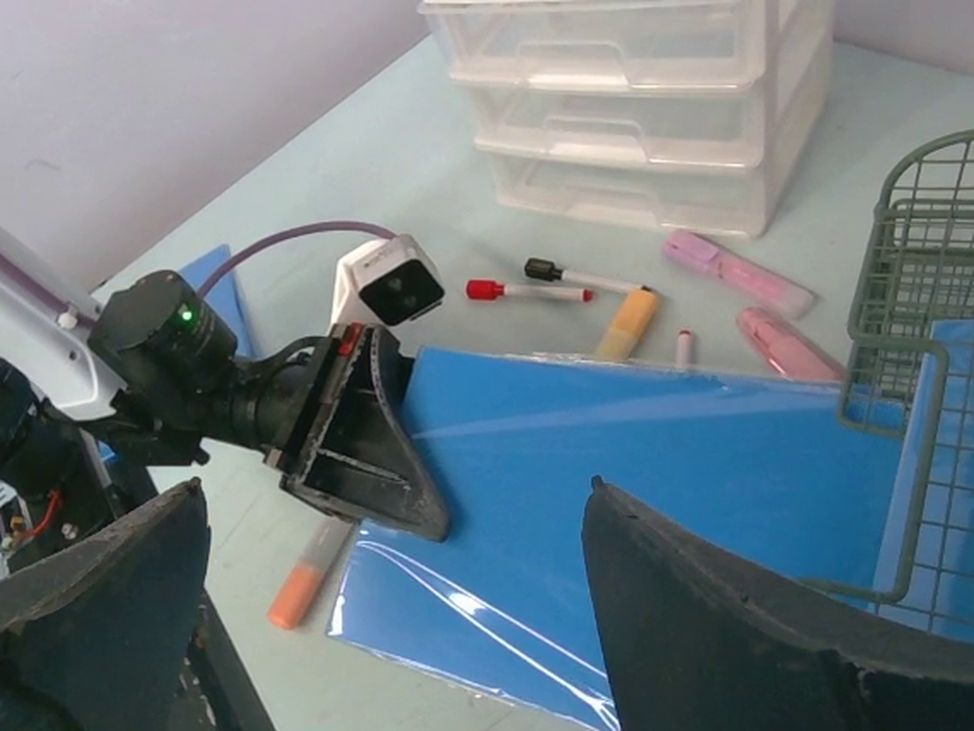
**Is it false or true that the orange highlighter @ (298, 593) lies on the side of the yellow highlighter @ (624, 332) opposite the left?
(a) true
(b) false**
b

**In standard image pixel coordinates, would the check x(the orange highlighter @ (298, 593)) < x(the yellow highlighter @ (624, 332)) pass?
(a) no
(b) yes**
b

